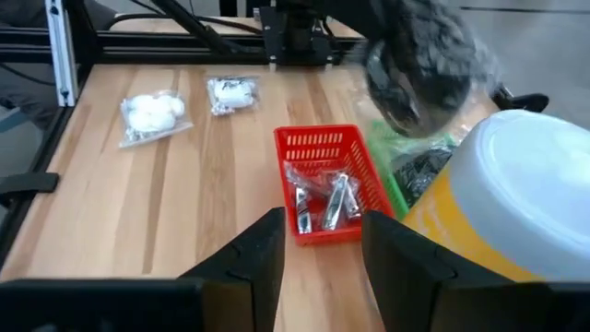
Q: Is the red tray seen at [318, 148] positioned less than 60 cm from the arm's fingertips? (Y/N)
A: Y
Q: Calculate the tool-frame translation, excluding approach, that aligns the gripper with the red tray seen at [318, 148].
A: right: 2.0 cm / down: 6.5 cm
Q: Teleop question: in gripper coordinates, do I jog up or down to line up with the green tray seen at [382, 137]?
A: down
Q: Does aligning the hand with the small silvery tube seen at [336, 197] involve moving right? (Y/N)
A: Y
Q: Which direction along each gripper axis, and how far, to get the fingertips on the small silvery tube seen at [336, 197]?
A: right: 4.0 cm / down: 10.9 cm / forward: 23.7 cm
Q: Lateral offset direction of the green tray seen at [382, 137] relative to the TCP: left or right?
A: right
